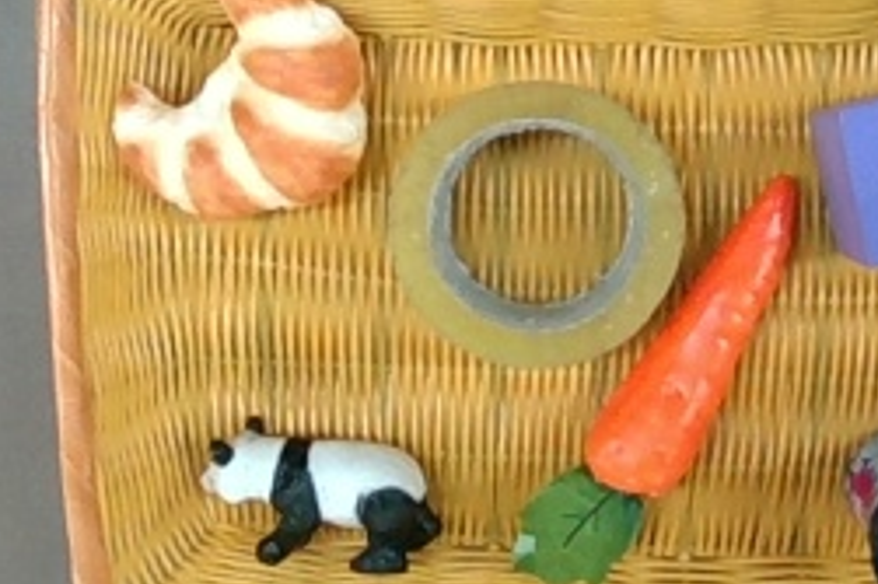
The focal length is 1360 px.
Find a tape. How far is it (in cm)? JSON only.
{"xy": [519, 337], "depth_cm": 52.2}
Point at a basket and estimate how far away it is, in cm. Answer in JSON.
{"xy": [194, 330], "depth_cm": 56.5}
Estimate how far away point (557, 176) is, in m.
0.564
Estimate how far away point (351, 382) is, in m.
0.572
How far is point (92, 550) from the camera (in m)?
0.523
